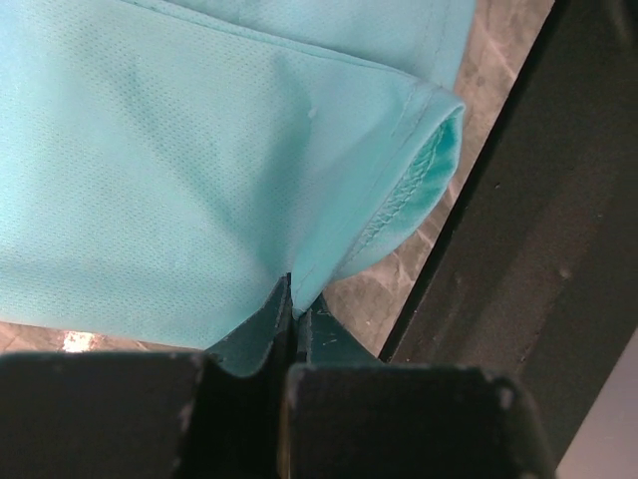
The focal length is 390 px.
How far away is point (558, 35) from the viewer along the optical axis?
0.155 m

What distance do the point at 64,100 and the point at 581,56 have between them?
7.64 inches

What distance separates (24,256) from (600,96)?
0.758 ft

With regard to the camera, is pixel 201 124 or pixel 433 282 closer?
pixel 201 124

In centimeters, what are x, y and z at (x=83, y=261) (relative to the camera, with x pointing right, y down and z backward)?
(-8.2, 0.7, -13.5)

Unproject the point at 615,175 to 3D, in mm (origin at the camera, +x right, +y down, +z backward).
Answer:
(133, -30, -172)

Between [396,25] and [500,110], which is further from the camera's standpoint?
[500,110]

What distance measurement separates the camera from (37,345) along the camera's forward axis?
14.3 centimetres

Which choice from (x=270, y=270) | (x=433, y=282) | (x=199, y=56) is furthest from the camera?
(x=433, y=282)

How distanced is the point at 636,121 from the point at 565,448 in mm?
165

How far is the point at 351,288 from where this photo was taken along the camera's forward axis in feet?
0.534

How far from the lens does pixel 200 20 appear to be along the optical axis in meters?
0.123

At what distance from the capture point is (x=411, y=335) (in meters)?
0.172

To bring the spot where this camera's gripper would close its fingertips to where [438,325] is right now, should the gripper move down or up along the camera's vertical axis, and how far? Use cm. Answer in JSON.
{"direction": "down", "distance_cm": 1.9}

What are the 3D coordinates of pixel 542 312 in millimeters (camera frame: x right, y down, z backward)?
(105, 33, -180)

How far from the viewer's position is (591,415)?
0.203m

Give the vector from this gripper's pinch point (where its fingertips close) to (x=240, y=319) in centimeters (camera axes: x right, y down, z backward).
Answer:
(-2.4, 1.2, -0.1)

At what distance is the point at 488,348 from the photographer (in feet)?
0.588

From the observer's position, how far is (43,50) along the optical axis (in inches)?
4.62

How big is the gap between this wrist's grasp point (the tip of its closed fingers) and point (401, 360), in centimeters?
6.0

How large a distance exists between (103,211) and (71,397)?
0.116m

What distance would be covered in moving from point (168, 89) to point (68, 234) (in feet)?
0.196

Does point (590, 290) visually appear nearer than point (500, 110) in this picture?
No

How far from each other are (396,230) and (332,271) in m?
0.027

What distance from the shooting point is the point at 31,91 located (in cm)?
12.0

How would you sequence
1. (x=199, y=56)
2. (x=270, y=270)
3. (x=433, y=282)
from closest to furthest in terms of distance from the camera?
(x=199, y=56) → (x=270, y=270) → (x=433, y=282)

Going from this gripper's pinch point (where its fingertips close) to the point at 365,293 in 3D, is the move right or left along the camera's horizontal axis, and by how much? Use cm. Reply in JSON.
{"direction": "right", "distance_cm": 2.6}
